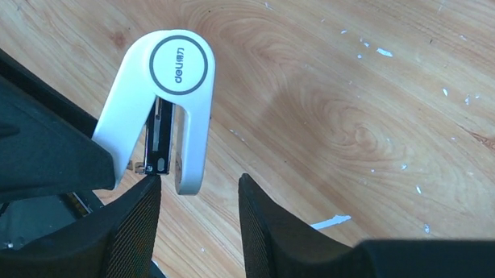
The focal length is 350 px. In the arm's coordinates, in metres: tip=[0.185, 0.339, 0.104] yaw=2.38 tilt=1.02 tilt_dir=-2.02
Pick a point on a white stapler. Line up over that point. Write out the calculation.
White stapler: at (164, 76)
Where the gripper would land: (199, 180)
Offset right in the image: about 0.004 m
Offset up in the image: about 0.037 m
Image right, in the arm's axes = (cos(yaw), sin(yaw)) = (cos(2.38), sin(2.38)) = (-0.724, 0.690)
Image up, in the arm's axes = (-sin(yaw), cos(yaw)) = (-0.690, -0.724)
Move = offset right * image right + offset up * image up = 0.004 * (-0.724, 0.690) + 0.037 * (-0.690, -0.724) = (-0.028, -0.024) m
Goal = tip + move = (0.185, 0.339) + (-0.028, -0.024) = (0.157, 0.315) m
Length of the move = sqrt((-0.028)^2 + (-0.024)^2) = 0.037 m
Already lined up (within 0.02 m)? 0.037 >= 0.02, so no
